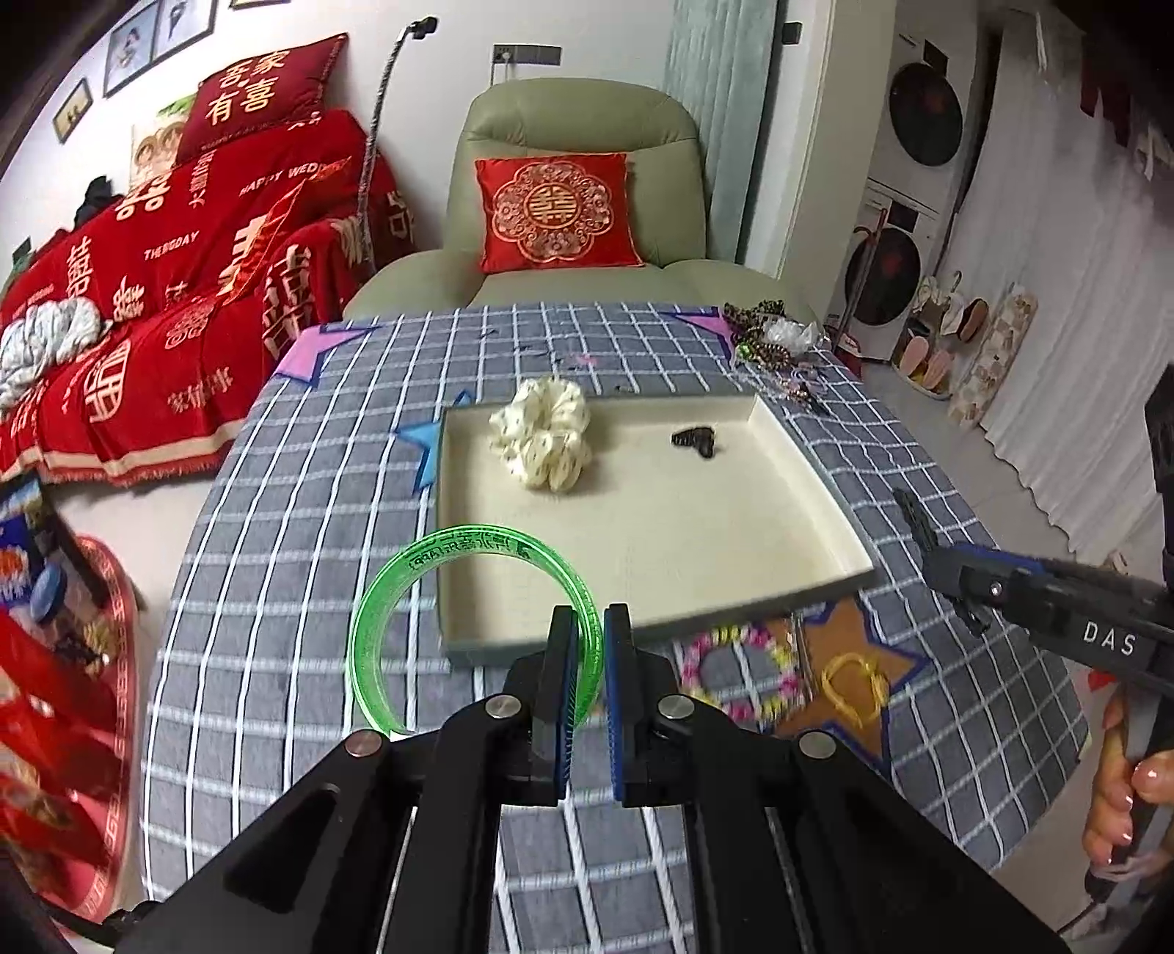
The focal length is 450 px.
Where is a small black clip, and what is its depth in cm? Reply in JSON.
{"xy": [695, 441], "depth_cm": 37.4}
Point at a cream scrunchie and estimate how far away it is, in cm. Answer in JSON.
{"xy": [547, 434], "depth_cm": 30.9}
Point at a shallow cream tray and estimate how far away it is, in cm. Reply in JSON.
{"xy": [844, 514], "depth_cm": 30.7}
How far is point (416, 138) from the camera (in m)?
1.170
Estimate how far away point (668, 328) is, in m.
0.561
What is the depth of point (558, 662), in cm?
9.5
